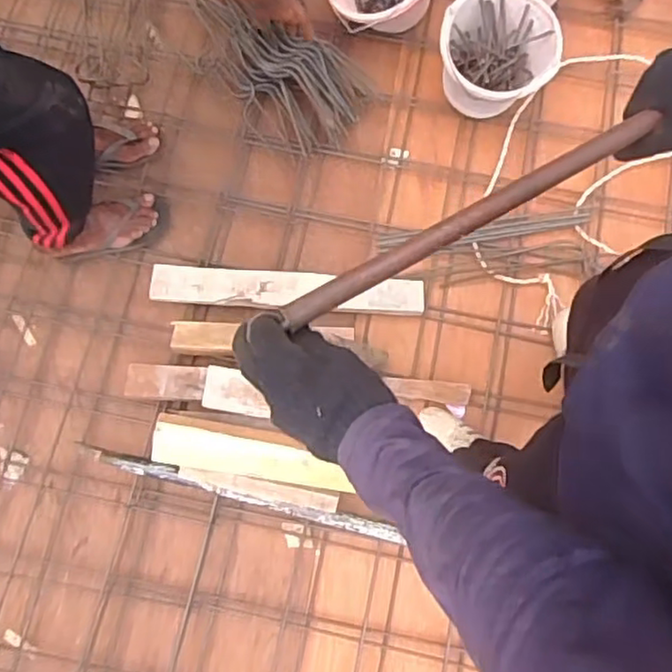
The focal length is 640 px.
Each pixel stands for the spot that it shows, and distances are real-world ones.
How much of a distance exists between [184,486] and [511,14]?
1.144 m

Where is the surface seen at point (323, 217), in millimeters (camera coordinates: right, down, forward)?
(-25, -252, 1356)

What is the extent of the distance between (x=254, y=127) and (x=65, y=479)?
80.1cm

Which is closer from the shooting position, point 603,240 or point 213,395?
point 213,395

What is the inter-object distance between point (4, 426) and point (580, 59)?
56.97 inches

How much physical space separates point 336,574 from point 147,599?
0.340 meters

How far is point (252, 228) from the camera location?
135.7 centimetres

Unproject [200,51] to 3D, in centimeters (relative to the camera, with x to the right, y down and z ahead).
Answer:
(-31.4, -66.4, 148.5)

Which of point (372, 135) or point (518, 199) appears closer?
point (518, 199)

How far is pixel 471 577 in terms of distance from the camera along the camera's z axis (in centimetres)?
36.3

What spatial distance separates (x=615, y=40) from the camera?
141.1 centimetres

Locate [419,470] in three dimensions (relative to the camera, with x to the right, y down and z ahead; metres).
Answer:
(0.054, 0.085, 0.417)

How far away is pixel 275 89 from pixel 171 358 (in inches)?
24.01

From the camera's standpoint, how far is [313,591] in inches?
47.65

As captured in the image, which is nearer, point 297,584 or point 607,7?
point 297,584

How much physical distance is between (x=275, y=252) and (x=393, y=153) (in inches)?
13.36

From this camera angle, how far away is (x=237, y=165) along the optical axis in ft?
4.688

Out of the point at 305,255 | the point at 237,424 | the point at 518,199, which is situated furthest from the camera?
the point at 305,255

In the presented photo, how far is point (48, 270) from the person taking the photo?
137.1cm

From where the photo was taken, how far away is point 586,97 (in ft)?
4.523

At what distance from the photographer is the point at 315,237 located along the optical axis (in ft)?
4.369

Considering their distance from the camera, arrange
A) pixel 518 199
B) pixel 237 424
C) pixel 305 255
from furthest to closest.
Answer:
pixel 305 255 > pixel 237 424 > pixel 518 199

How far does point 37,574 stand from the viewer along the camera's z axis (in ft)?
4.079
